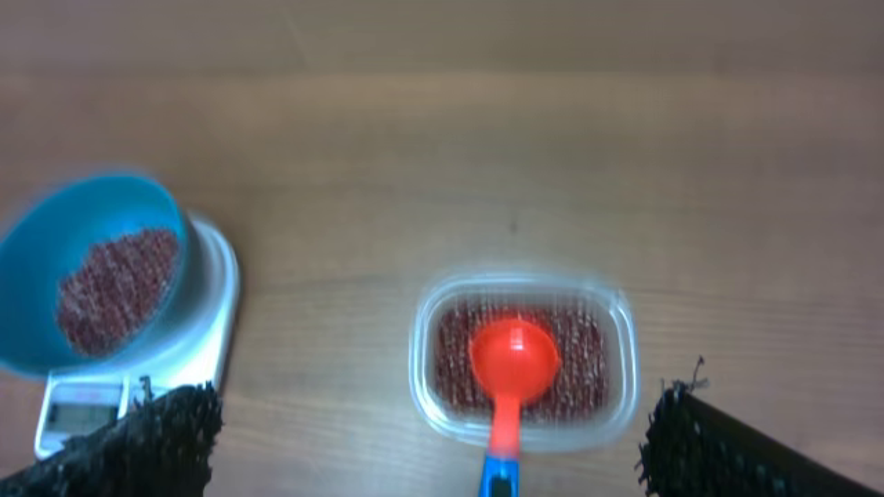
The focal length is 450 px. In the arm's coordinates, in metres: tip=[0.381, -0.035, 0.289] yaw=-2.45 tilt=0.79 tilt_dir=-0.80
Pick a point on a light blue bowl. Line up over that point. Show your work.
Light blue bowl: pixel (108, 206)
Where the gripper would land: (465, 414)
Error right in the picture ≈ -0.318 m
Error up in the picture ≈ 0.172 m
Picture right, in the arm's axes = (cos(yaw), sin(yaw)) = (cos(-2.45), sin(-2.45)) = (-0.770, -0.638)
Picture up, in the arm's axes = (-sin(yaw), cos(yaw)) = (0.638, -0.770)
Move = error right * picture right + error up * picture up = -0.318 * (-0.770, -0.638) + 0.172 * (0.638, -0.770) = (0.355, 0.070) m
Goal = tip + move = (0.381, -0.035) + (0.355, 0.070) = (0.736, 0.035) m
Length of the move = sqrt(0.355^2 + 0.070^2) = 0.362 m
Lined up to begin with (within 0.02 m)? 0.362 >= 0.02, so no
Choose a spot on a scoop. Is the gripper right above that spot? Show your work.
Scoop: pixel (514, 351)
Where the gripper would land: (465, 414)
Error right in the picture ≈ 0.039 m
Error up in the picture ≈ 0.047 m
Picture right, in the arm's axes = (cos(yaw), sin(yaw)) = (cos(-2.45), sin(-2.45)) = (-0.770, -0.638)
Picture up, in the arm's axes = (-sin(yaw), cos(yaw)) = (0.638, -0.770)
Move = error right * picture right + error up * picture up = 0.039 * (-0.770, -0.638) + 0.047 * (0.638, -0.770) = (0.000, -0.061) m
Goal = tip + move = (0.381, -0.035) + (0.000, -0.061) = (0.381, -0.096) m
Length of the move = sqrt(0.000^2 + (-0.061)^2) = 0.061 m
Lined up (within 0.02 m)? 0.061 >= 0.02, so no
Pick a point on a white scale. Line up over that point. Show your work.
White scale: pixel (93, 392)
Where the gripper would land: (465, 414)
Error right in the picture ≈ -0.328 m
Error up in the picture ≈ 0.015 m
Picture right, in the arm's axes = (cos(yaw), sin(yaw)) = (cos(-2.45), sin(-2.45)) = (-0.770, -0.638)
Picture up, in the arm's axes = (-sin(yaw), cos(yaw)) = (0.638, -0.770)
Move = error right * picture right + error up * picture up = -0.328 * (-0.770, -0.638) + 0.015 * (0.638, -0.770) = (0.262, 0.198) m
Goal = tip + move = (0.381, -0.035) + (0.262, 0.198) = (0.643, 0.163) m
Length of the move = sqrt(0.262^2 + 0.198^2) = 0.328 m
Lined up to begin with (within 0.02 m)? 0.328 >= 0.02, so no
